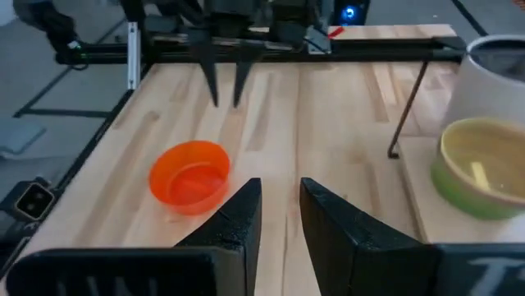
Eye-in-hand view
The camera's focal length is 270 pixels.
how far till the fingertips are even with the yellow bowl seen at (483, 165)
Answer:
214 millimetres.
Lateral offset, tool tip to the yellow bowl seen at (483, 165)?
Answer:
274 millimetres to the right.
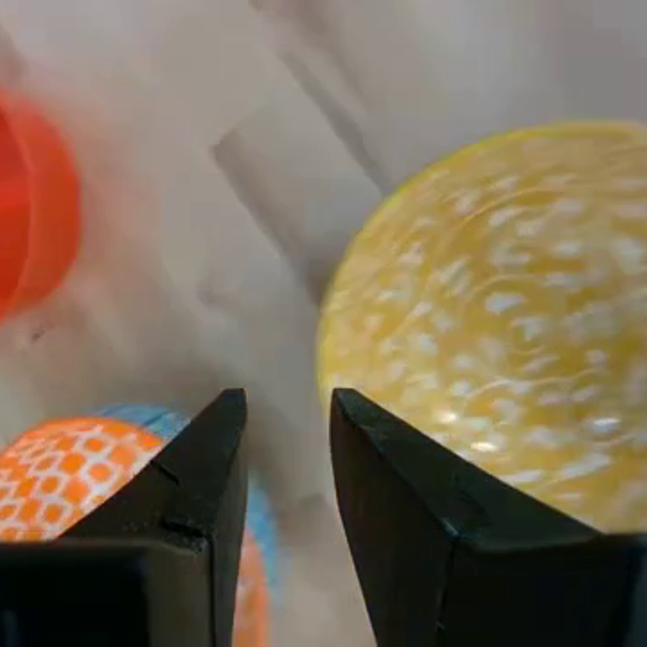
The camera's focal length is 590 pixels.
how far till the fingertips are even with the speckled yellow bowl seen at (536, 324)
Answer:
81 millimetres.
Lateral offset, tool tip to the speckled yellow bowl seen at (536, 324)?
Answer:
83 millimetres to the right.
